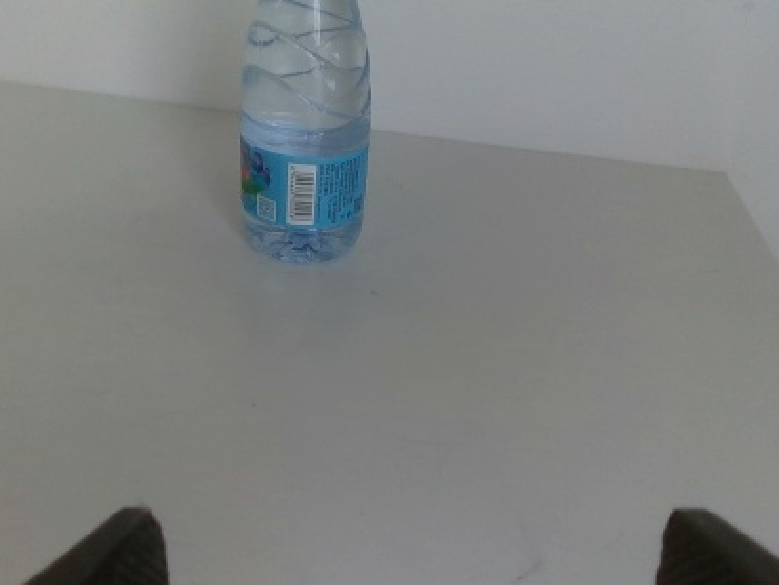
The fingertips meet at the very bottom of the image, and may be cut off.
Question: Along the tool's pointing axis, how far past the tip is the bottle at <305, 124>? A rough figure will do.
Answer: 0.31 meters.

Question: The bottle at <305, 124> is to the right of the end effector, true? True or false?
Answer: False.

